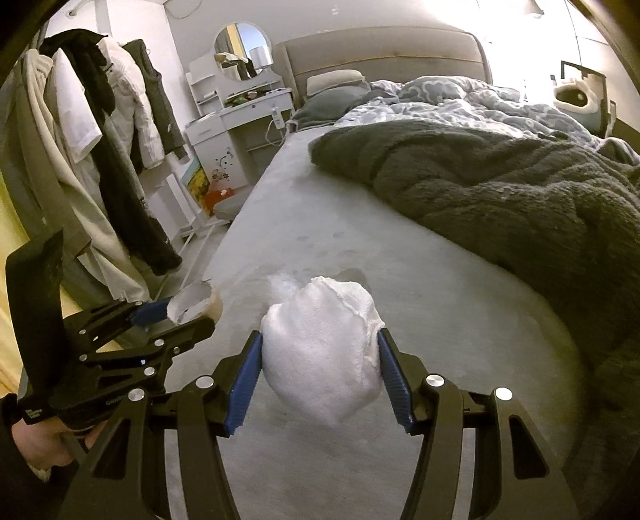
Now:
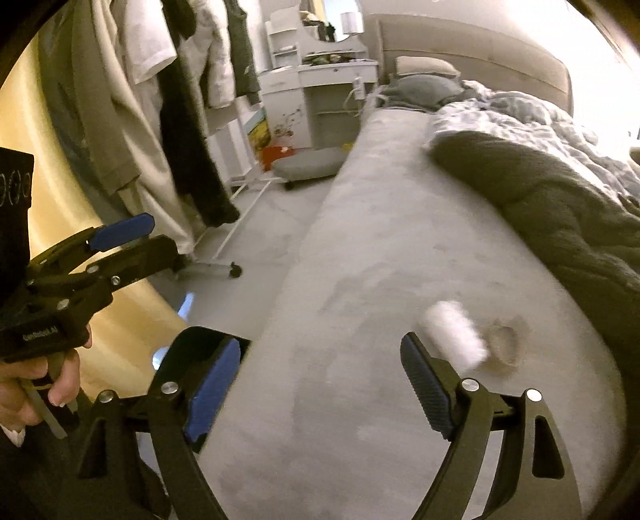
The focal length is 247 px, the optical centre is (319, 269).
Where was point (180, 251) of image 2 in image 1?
[138, 301]
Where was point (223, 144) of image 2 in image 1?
[166, 199]
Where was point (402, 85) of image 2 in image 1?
[310, 105]
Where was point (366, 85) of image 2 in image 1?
[283, 113]
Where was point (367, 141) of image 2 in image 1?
[269, 168]
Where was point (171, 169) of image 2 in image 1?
[116, 231]
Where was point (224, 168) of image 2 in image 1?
[172, 222]
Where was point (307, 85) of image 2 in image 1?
[231, 126]
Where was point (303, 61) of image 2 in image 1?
[225, 104]
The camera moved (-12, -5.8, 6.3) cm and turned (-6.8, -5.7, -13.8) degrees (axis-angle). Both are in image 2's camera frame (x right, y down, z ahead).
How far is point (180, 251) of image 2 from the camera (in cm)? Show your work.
In image 1: (138, 301)
Lens distortion: too large to triangulate
Depth ≈ 59.4 cm
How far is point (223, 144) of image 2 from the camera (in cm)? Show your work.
In image 1: (166, 199)
Lens distortion: too large to triangulate
Depth ≈ 117.6 cm
